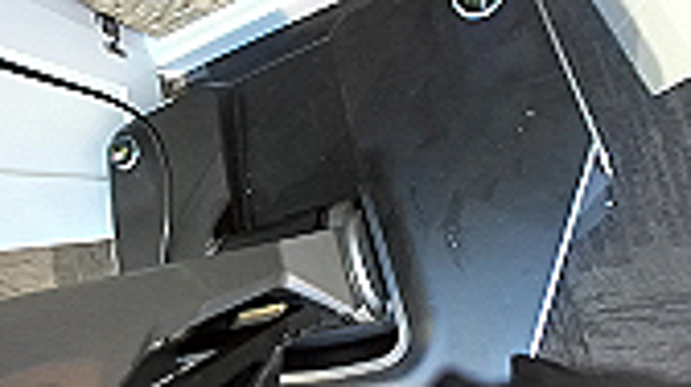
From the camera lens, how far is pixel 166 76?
0.825m

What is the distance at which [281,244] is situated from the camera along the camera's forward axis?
0.870 feet

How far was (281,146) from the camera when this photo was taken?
20.20 inches

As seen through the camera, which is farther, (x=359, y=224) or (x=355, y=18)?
(x=355, y=18)

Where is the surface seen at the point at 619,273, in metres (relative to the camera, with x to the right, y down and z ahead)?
(0.477, 0.130, 0.600)

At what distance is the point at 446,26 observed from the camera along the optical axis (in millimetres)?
413

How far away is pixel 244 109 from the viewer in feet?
1.830

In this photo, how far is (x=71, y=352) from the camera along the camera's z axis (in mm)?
123

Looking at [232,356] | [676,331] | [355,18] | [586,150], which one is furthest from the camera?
[676,331]

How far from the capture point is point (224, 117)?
0.532 m

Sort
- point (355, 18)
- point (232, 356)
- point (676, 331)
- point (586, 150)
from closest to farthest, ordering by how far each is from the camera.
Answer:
point (232, 356)
point (586, 150)
point (355, 18)
point (676, 331)

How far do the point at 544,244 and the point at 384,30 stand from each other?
1.003 ft

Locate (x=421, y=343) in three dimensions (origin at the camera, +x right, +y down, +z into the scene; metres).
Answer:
(0.092, 0.157, 0.382)

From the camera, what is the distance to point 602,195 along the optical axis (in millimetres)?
373

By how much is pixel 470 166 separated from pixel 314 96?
24.1 cm

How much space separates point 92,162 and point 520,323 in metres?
0.686

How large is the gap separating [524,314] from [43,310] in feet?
1.235

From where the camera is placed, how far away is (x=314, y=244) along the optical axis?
294 millimetres

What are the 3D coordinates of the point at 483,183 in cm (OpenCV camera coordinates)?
(15.6, -1.4, 38.0)

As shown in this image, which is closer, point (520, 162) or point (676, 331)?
point (520, 162)

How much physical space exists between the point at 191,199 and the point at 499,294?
41.7 cm

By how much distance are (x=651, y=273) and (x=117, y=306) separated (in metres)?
0.756

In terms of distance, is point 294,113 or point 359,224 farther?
point 294,113
